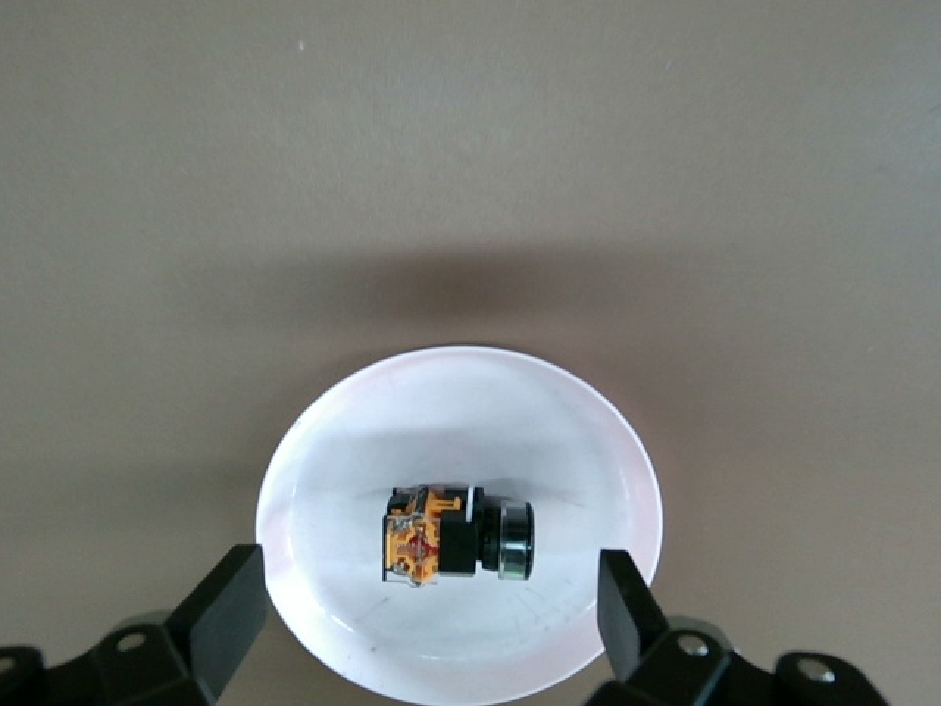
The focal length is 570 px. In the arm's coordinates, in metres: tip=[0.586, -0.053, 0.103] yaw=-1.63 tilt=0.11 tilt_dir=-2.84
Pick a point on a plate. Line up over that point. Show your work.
Plate: at (455, 391)
Where the gripper would land: (439, 438)
Offset right in the picture ≈ 0.008 m
Offset up in the picture ≈ 0.022 m
Picture right, in the arm's axes = (cos(yaw), sin(yaw)) = (cos(-1.63), sin(-1.63)) = (-0.059, -0.998)
Picture up, in the arm's axes = (-sin(yaw), cos(yaw)) = (0.998, -0.059)
Move = offset right × picture right + offset up × picture up = 0.008 × (-0.059, -0.998) + 0.022 × (0.998, -0.059) = (0.021, -0.009) m
New position = tip + move = (0.586, -0.053) + (0.021, -0.009) = (0.607, -0.062) m
Length of the move = √(0.021² + (-0.009)²) = 0.023 m
Lined up before moving (within 0.02 m)? 0.023 ≥ 0.02, so no
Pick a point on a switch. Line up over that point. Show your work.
Switch: at (449, 536)
Where the gripper would land: (439, 438)
Offset right in the picture ≈ 0.003 m
Offset up in the picture ≈ -0.036 m
Picture right, in the arm's axes = (cos(yaw), sin(yaw)) = (cos(-1.63), sin(-1.63)) = (-0.059, -0.998)
Picture up, in the arm's axes = (-sin(yaw), cos(yaw)) = (0.998, -0.059)
Move = offset right × picture right + offset up × picture up = 0.003 × (-0.059, -0.998) + (-0.036) × (0.998, -0.059) = (-0.036, -0.001) m
New position = tip + move = (0.586, -0.053) + (-0.036, -0.001) = (0.550, -0.054) m
Length of the move = √((-0.036)² + (-0.001)²) = 0.036 m
Lined up before moving (within 0.02 m)? 0.036 ≥ 0.02, so no
